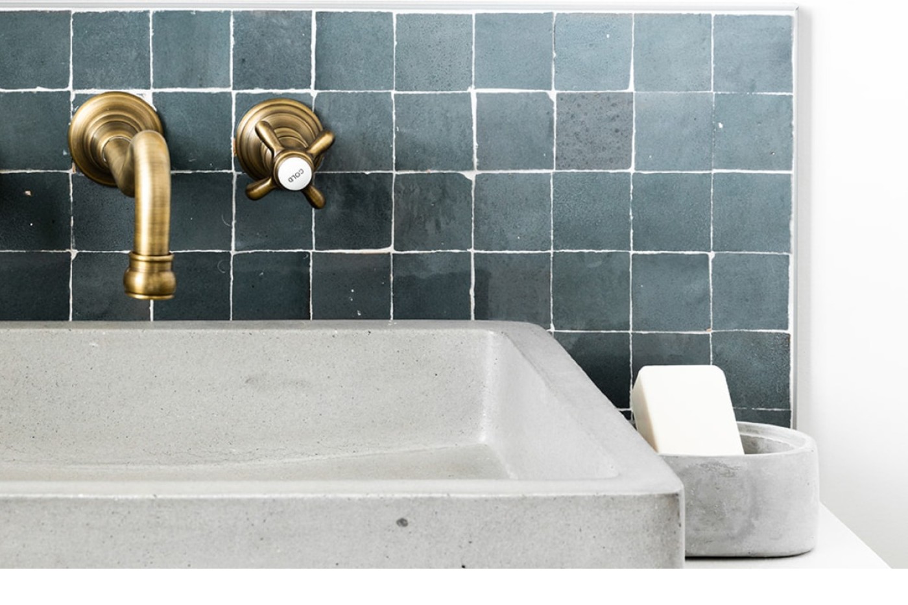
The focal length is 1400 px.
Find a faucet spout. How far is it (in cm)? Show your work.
Position in the image: (136, 174)
Edges: (106, 93), (165, 299)
Size in pixels = sqrt((165 - 106)**2 + (299 - 93)**2) = 214 px
Actual size ~ 12.5 cm
Distance = focal length * actual size / size in pixels = 1400 * 12.5 / 214 = 81.8 cm
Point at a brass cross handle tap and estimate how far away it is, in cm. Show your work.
Position in the image: (281, 148)
Edges: (266, 101), (313, 206)
Size in pixels = sqrt((313 - 266)**2 + (206 - 101)**2) = 115 px
Actual size ~ 7.6 cm
Distance = focal length * actual size / size in pixels = 1400 * 7.6 / 115 = 92.5 cm
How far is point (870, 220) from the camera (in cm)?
96.8
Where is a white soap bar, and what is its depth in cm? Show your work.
Position in the image: (685, 410)
Edges: (635, 382), (742, 448)
Size in pixels = sqrt((742 - 635)**2 + (448 - 382)**2) = 126 px
Actual size ~ 7.2 cm
Distance = focal length * actual size / size in pixels = 1400 * 7.2 / 126 = 80.0 cm
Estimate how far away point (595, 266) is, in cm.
97.2
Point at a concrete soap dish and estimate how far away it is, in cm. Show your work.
Position in the image: (753, 495)
Edges: (685, 524), (816, 468)
Size in pixels = sqrt((816 - 685)**2 + (524 - 468)**2) = 142 px
Actual size ~ 7.6 cm
Distance = focal length * actual size / size in pixels = 1400 * 7.6 / 142 = 74.9 cm
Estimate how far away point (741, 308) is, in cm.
97.5
